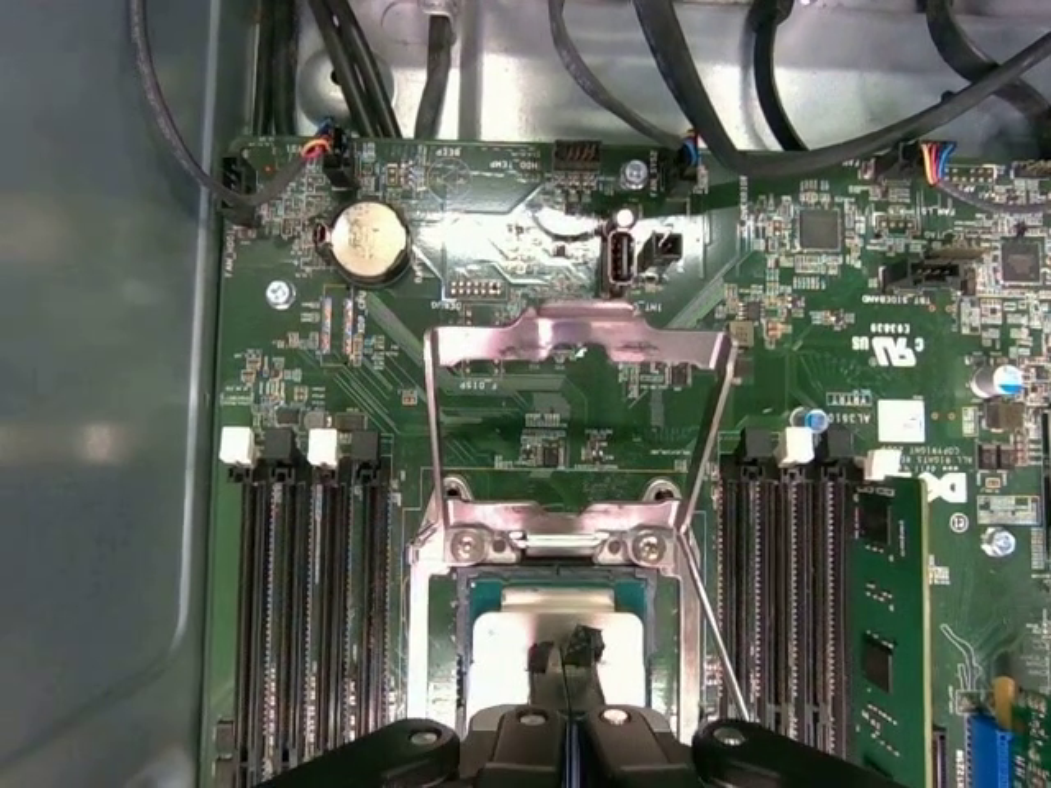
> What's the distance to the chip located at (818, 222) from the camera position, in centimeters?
18.1cm or so.
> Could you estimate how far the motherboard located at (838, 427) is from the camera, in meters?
Looks like 0.161m.
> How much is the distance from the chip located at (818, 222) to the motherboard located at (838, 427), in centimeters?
It's about 6.0cm.
